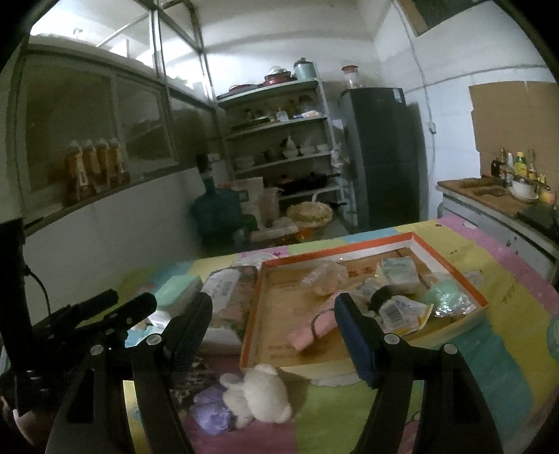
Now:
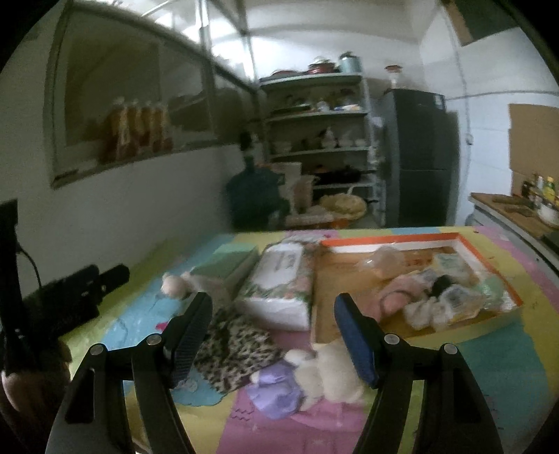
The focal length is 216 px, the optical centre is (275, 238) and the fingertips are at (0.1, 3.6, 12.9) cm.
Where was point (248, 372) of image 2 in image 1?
[187, 394]
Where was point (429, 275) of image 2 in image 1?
[367, 288]
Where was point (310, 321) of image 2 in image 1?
[245, 345]
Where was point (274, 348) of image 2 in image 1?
[206, 373]
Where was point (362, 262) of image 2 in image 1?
[303, 279]
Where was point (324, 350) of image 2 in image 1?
[249, 374]
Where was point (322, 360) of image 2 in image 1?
[247, 384]
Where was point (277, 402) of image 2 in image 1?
[212, 421]
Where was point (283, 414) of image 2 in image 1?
[218, 432]
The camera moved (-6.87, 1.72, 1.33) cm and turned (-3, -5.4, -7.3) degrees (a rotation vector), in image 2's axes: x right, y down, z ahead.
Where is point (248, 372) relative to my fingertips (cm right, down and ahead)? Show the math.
Match in image 1: (187, 394)
Lens distortion: too large to triangulate
Estimated depth ≈ 17.0 cm
Right of the camera ≈ -2.5 cm
Down from the camera ≈ 12.3 cm
From the fingertips = (right, down, depth) - fingertips = (-2.5, 12.3, 17.0) - (0.1, 3.6, 12.9) = (-2.6, 8.7, 4.1) cm
Between the fingers? no
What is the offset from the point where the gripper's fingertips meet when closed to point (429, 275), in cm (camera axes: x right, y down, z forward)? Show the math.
Match in image 1: (367, 288)
Lens distortion: too large to triangulate
Estimated depth ≈ 22.0 cm
Right of the camera ≈ 19.6 cm
Down from the camera ≈ 4.7 cm
From the fingertips = (right, down, depth) - fingertips = (19.6, 4.7, 22.0) - (0.1, 3.6, 12.9) = (19.5, 1.1, 9.1) cm
Between the fingers? no
